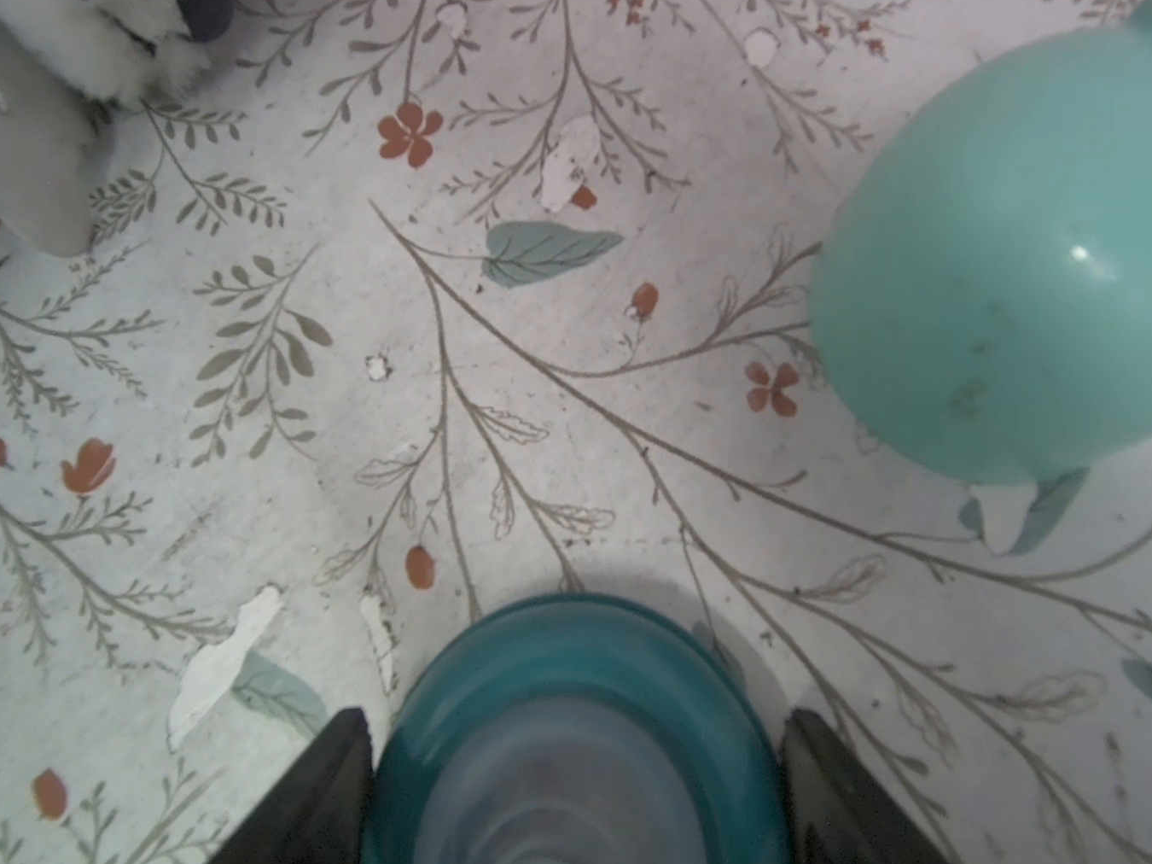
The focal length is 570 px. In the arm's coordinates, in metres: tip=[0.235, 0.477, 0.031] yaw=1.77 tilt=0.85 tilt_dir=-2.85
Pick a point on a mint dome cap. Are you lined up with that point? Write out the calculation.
Mint dome cap: at (1050, 275)
Going straight down, the gripper lands at: (586, 743)
Offset right in the picture ~ 0.068 m
Offset up in the picture ~ 0.060 m
Picture right, in the arm's axes = (cos(yaw), sin(yaw)) = (cos(1.77), sin(1.77)) = (-0.198, 0.980)
Picture up, in the arm's axes = (-sin(yaw), cos(yaw)) = (-0.980, -0.198)
Move = offset right * picture right + offset up * picture up = 0.068 * (-0.198, 0.980) + 0.060 * (-0.980, -0.198) = (-0.072, 0.055) m
New position = tip + move = (0.235, 0.477) + (-0.072, 0.055) = (0.163, 0.532) m
Distance to move = sqrt((-0.072)**2 + 0.055**2) = 0.091 m
Lined up (within 0.02 m)? 0.091 >= 0.02, so no
